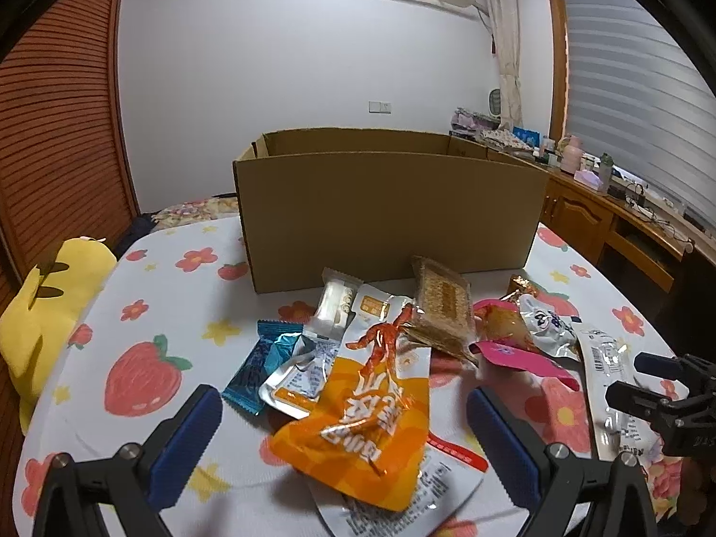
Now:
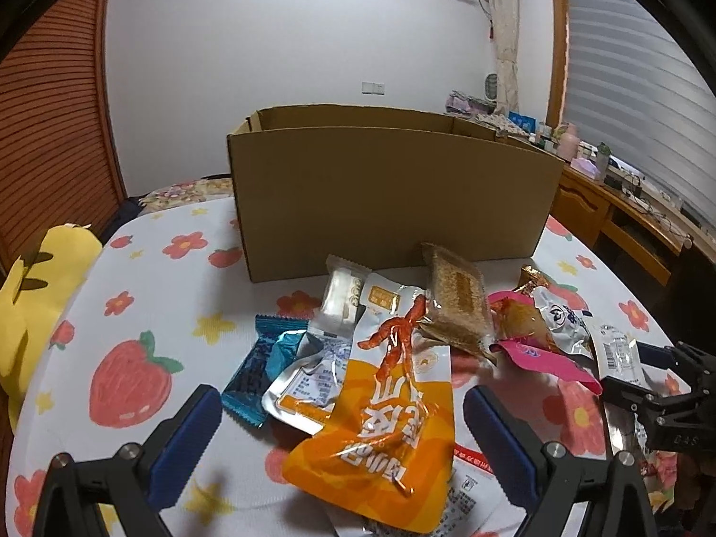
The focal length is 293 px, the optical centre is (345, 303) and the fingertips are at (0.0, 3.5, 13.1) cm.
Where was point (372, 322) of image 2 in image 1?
[361, 327]
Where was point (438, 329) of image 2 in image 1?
[421, 333]
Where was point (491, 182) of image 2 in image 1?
[477, 199]
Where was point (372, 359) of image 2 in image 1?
[359, 358]
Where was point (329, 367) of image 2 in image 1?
[320, 364]
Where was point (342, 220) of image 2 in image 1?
[337, 237]
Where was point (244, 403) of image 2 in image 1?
[244, 395]
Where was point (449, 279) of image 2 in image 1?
[435, 289]
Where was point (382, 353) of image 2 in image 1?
[369, 353]
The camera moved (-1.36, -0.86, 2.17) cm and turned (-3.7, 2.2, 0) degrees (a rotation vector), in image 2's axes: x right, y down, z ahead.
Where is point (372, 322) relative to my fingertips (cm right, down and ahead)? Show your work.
Same point in image 1: (361, 327)
Lens distortion: small
Corrected for the turn = (361, 327) rotated by (3.7, -2.2, 0) degrees = (350, 308)
Shift in x = 350 - 372 = -22 px
Pixels from centre = 350 - 345 = 5 px
Depth = (focal length * move right - pixels from centre * move ahead) / shift = (293 * (-1.36) - 5 * 2.17) / (-22) = (-398.48 - 10.85) / (-22) = -409.33 / (-22) = 18.6 cm
Right of the camera = (x - centre x) * depth / focal length = (372 - 345) * 18.6 / 293 = 1.7 cm
Down from the camera = (y - centre y) * depth / focal length = (322 - 303) * 18.6 / 293 = 1.2 cm
Offset = (right, down, depth) - fingertips = (1.7, 1.2, 18.6) - (0.0, 3.5, 13.1) = (1.7, -2.3, 5.5) cm
If I closed now, would that point be between the fingertips? no
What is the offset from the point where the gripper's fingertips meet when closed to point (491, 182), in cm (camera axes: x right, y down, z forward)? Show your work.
Same point in image 1: (477, 199)
Lens distortion: too large to triangulate
Depth by eye ~ 21.0 cm
Right of the camera ~ 12.4 cm
Down from the camera ~ -10.2 cm
Offset = (right, down, depth) - fingertips = (12.4, -10.2, 21.0) - (0.0, 3.5, 13.1) = (12.4, -13.7, 7.9) cm
If I closed now, would that point be between the fingertips? no
